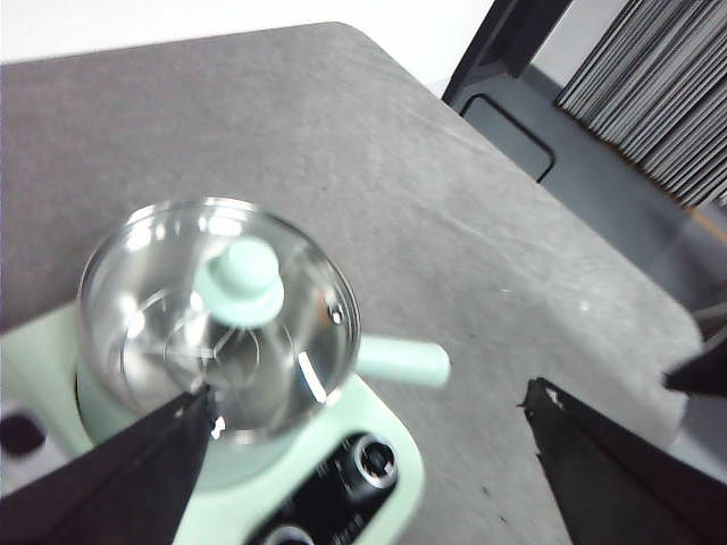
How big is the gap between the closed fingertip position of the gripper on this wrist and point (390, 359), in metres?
0.238

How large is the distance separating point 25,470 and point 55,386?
9.8 centimetres

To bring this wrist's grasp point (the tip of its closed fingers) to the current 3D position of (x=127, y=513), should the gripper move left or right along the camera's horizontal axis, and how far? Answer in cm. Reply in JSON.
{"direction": "left", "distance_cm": 4.2}

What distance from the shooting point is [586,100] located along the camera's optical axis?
10.551 feet

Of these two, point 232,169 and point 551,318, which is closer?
point 232,169

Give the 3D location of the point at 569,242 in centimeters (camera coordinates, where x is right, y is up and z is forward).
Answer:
(29.8, 4.6, 78.1)

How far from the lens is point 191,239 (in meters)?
0.329

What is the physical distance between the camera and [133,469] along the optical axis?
88 millimetres

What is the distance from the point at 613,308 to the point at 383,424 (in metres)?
0.469

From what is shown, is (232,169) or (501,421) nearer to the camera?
(501,421)

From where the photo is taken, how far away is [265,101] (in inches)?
26.70

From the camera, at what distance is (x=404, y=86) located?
0.869m

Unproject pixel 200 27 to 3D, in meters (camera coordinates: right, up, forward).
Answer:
(-0.230, 0.329, 0.695)

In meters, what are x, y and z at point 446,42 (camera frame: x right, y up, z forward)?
(0.196, 0.604, 1.357)

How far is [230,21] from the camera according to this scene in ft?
2.389

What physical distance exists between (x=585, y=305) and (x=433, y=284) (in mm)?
238

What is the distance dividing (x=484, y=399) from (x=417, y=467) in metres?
0.163

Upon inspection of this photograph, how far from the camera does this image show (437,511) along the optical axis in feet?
1.419

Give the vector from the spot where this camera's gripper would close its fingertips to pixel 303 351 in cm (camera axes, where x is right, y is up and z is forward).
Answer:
(-4.2, -1.8, 18.9)

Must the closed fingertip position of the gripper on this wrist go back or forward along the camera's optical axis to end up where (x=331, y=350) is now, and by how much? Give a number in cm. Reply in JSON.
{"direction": "forward", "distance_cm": 19.1}

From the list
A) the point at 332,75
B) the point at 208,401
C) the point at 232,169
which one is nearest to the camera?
the point at 208,401

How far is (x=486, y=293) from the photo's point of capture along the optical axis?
0.630 metres

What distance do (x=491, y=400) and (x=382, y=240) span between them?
218 mm

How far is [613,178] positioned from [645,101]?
487 millimetres

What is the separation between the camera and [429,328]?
556 millimetres

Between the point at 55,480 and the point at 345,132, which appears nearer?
the point at 55,480

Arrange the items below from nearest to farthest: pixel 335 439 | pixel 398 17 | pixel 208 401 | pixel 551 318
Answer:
pixel 208 401 → pixel 335 439 → pixel 551 318 → pixel 398 17
